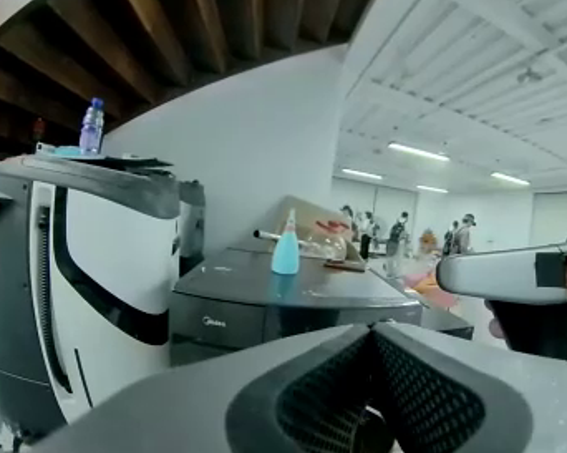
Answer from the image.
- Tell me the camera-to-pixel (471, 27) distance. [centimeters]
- 117cm
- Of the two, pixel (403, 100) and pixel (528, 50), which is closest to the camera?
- pixel (528, 50)
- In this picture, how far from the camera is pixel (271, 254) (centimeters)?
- 107cm
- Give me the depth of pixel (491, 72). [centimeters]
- 151cm
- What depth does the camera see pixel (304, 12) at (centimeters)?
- 145cm
